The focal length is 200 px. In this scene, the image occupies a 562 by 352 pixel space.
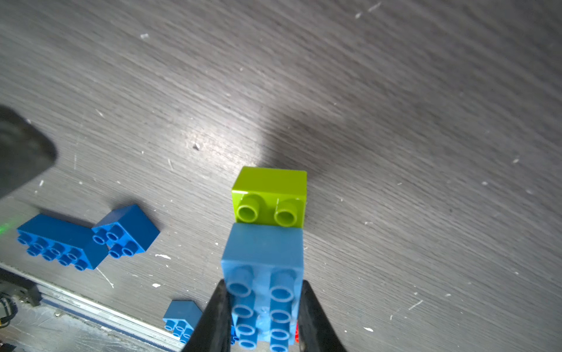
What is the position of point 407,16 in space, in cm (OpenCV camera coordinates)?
(5.1, -5.7, 7.5)

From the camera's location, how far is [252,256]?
0.075 meters

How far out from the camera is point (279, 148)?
11.1 centimetres

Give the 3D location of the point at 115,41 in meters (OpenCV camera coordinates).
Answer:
(-0.078, -0.062, 0.096)

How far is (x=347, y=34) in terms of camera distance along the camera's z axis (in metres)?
0.080

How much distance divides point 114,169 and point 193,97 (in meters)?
0.088

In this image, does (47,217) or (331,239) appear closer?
(331,239)

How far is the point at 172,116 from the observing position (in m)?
0.112

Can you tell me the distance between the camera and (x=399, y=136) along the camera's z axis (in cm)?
9.7

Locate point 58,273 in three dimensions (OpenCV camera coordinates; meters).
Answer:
(-0.280, 0.117, 0.255)

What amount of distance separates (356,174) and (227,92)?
81mm

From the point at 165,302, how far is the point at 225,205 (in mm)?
189

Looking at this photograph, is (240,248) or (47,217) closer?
(240,248)

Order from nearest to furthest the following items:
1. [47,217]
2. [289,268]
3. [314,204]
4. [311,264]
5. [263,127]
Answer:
1. [289,268]
2. [263,127]
3. [314,204]
4. [311,264]
5. [47,217]

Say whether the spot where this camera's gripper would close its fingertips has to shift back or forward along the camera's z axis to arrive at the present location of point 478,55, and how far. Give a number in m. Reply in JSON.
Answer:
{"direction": "back", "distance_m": 0.018}

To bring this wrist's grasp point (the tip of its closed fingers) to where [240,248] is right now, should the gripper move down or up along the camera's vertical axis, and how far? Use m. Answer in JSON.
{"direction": "up", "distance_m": 0.024}

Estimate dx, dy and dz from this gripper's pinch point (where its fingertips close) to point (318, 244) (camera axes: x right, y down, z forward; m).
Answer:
(0.032, -0.004, 0.050)

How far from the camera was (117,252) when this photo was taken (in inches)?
6.02

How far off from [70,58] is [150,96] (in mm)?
44

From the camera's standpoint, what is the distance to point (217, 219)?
149mm

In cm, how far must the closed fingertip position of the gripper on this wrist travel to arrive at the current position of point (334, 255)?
6.9

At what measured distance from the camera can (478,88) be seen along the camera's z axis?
0.270 ft

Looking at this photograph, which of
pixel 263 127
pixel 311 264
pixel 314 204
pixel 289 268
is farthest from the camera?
pixel 311 264

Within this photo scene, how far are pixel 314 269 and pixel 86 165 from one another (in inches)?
7.39

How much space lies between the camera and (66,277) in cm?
25.7

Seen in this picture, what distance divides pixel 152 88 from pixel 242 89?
50 mm
